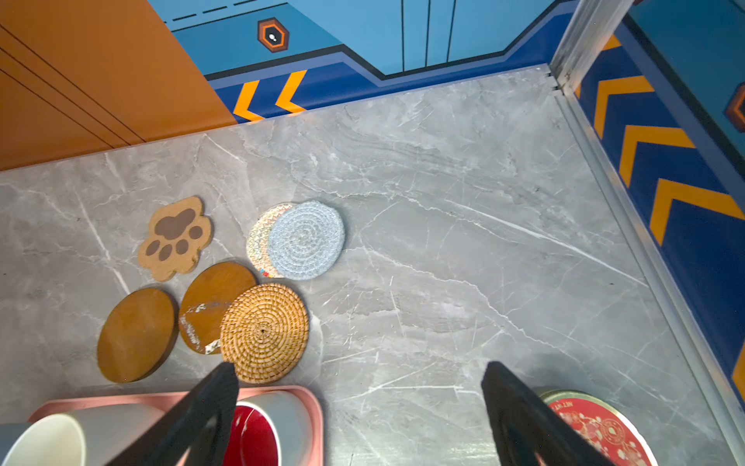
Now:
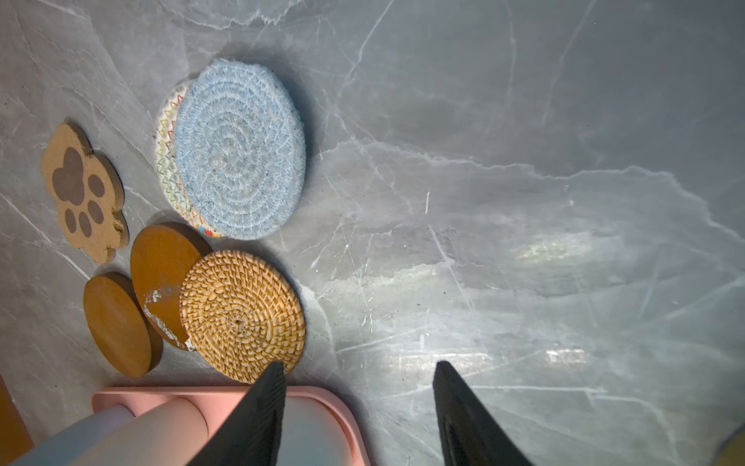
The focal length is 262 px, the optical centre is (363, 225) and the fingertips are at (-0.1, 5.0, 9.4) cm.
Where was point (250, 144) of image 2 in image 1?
[317, 235]
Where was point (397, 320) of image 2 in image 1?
[366, 341]
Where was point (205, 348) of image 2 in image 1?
[228, 347]
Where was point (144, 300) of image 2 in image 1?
[186, 310]
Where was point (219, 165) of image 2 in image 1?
[295, 240]
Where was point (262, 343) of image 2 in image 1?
[274, 348]
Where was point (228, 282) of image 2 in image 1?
[270, 302]
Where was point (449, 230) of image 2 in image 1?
[399, 295]
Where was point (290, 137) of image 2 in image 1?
[338, 237]
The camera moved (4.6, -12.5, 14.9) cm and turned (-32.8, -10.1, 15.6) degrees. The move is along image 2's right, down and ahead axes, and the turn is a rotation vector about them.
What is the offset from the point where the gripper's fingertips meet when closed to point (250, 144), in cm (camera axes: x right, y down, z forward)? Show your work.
Match in image 1: (317, 235)
Lens distortion: small
With the camera's turn undone = (317, 235) rotated by (32.8, 10.1, -15.6) degrees = (343, 81)
Disparity in x = 343 - 250 = 93 px
Pixels from centre = 343 - 363 = -20 px
Depth = (focal length · move right - pixels from centre · move ahead) / disparity = (262 · 4.6 - (-20) · 14.9) / 93 = (1205.2 - (-298)) / 93 = 1503.2 / 93 = 16.2 cm
Right of the camera ≈ -7.0 cm
Down from the camera ≈ -4.7 cm
Offset = (right, down, depth) - fingertips = (-7.0, -4.7, 16.2) - (-0.1, 5.0, 9.4) = (-6.9, -9.7, 6.8) cm
Would closing now pinch that exact spot? no
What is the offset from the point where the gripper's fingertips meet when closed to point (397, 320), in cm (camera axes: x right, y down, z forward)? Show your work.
Match in image 1: (366, 341)
Lens distortion: small
With the camera's turn undone = (366, 341) rotated by (32.8, 10.1, -15.6) degrees = (421, 175)
Disparity in y = 175 - 320 = -145 px
Pixels from centre = 175 - 225 = -50 px
Depth = (focal length · move down - pixels from centre · move ahead) / disparity = (262 · (-12.5) - (-50) · 14.9) / (-145) = (-3275 - (-745)) / (-145) = -2530 / (-145) = 17.4 cm
Right of the camera ≈ 2.3 cm
Down from the camera ≈ 5.9 cm
Offset = (right, down, depth) - fingertips = (2.3, 5.9, 17.4) - (-0.1, 5.0, 9.4) = (2.4, 0.9, 8.0) cm
Would closing now pinch that exact spot? no
